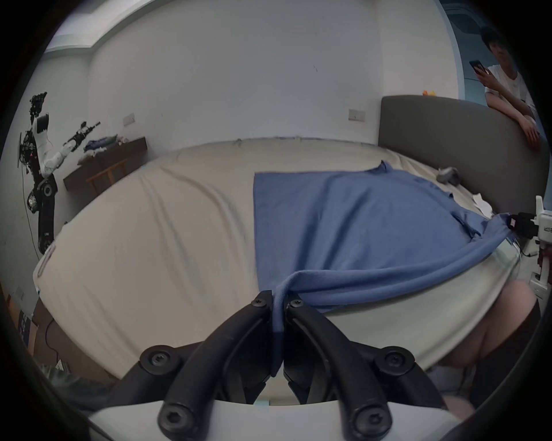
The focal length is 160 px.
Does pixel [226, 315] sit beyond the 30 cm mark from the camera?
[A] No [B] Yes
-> [A] No
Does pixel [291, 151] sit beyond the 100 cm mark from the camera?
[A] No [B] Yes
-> [A] No
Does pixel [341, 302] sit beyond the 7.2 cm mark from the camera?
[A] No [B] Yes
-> [B] Yes
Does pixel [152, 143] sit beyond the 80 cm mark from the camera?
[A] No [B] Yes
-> [B] Yes
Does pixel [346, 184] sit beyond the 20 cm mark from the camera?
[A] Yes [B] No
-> [A] Yes
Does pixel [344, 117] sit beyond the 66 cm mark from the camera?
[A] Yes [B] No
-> [A] Yes
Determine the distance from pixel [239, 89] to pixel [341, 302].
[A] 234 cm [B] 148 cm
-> [B] 148 cm
